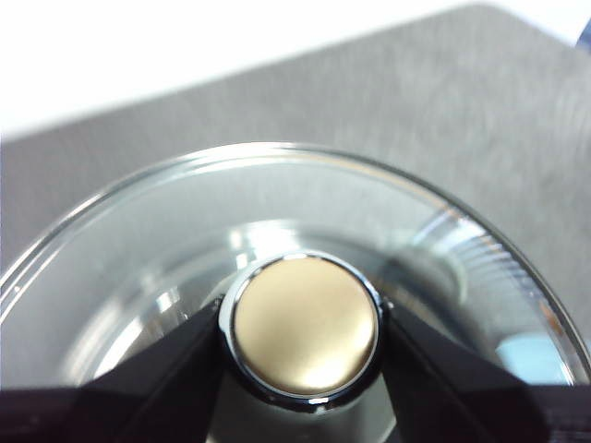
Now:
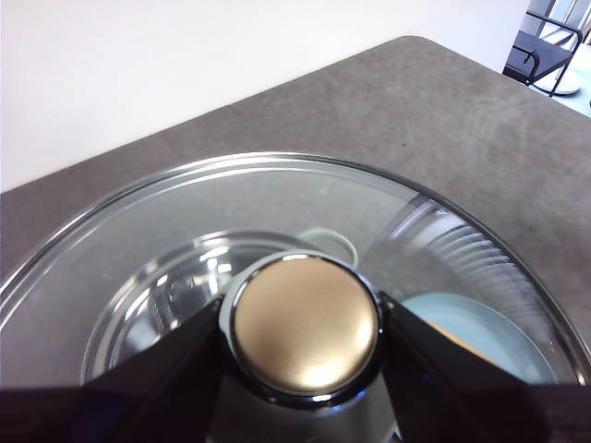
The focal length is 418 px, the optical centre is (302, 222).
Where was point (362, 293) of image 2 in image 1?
moved
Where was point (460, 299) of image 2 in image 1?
out of view
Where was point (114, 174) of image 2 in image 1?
[124, 134]
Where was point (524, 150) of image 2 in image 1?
out of view
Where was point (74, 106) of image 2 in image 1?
[79, 42]
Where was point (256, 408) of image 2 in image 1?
moved
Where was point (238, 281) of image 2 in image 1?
moved
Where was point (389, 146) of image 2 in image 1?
[464, 127]
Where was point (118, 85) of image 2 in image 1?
[136, 20]
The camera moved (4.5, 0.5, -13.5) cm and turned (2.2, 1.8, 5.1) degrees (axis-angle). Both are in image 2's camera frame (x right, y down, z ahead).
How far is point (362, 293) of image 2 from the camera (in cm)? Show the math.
Match in image 1: it moved, so can't triangulate
Depth ≈ 11.3 cm
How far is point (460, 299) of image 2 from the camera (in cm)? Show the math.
Match in image 1: out of view, so can't triangulate
Depth ≈ 19.4 cm
